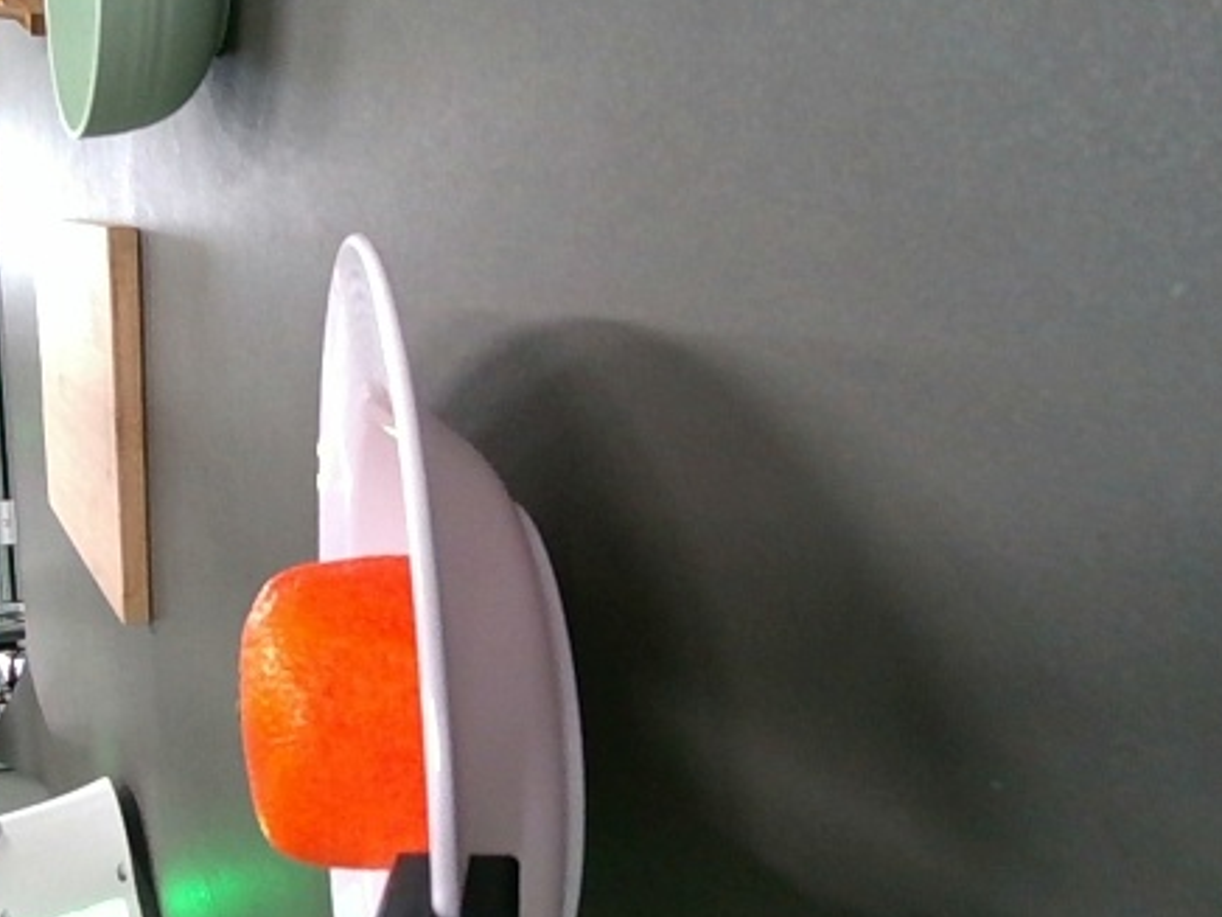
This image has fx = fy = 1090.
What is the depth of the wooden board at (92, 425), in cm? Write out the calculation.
True size ≈ 23.3 cm
Edges: (87, 225), (97, 581)
Size in the image = √((97 − 87)² + (581 − 225)²) = 356 px
Depth = focal length × true size / size in the image = 1090 × 23.3 / 356 = 71.3 cm
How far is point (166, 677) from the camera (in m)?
0.643
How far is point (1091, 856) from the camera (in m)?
0.144
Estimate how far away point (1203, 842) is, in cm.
13.1
